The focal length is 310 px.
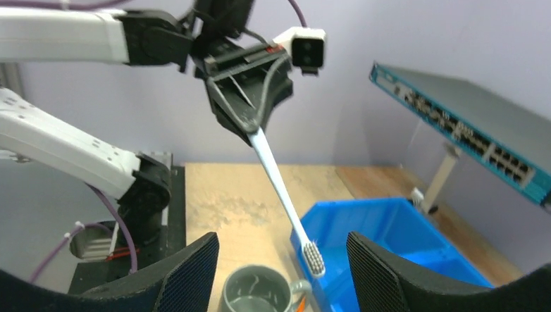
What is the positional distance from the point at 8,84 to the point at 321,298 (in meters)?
0.73

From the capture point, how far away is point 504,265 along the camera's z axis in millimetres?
642

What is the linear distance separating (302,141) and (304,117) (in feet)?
0.24

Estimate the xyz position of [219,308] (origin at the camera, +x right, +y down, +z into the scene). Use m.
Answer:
(-0.075, 0.203, 0.408)

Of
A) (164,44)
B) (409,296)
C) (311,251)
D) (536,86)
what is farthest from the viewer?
(536,86)

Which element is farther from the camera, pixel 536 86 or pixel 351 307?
pixel 536 86

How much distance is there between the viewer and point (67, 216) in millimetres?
562

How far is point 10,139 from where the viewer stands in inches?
15.16

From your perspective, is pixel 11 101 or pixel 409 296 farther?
pixel 11 101

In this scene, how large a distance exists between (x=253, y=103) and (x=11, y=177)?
60.2cm

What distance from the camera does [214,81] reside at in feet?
1.05

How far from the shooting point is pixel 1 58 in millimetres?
337

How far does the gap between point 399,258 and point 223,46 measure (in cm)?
34.2

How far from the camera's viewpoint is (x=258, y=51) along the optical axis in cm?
35.1

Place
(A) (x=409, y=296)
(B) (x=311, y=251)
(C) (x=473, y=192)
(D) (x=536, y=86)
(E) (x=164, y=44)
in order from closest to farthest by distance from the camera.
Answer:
1. (A) (x=409, y=296)
2. (B) (x=311, y=251)
3. (E) (x=164, y=44)
4. (D) (x=536, y=86)
5. (C) (x=473, y=192)

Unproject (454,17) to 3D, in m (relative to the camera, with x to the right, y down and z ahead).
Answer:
(0.480, -0.372, 0.794)

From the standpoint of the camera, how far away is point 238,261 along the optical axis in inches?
21.49

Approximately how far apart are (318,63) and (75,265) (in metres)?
0.47

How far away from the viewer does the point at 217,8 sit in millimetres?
360

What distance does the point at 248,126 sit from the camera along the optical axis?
0.29m

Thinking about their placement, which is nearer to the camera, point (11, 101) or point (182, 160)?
point (11, 101)

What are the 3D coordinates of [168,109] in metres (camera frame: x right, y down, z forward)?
(-0.257, -0.113, 0.750)

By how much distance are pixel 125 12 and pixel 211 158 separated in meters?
0.51
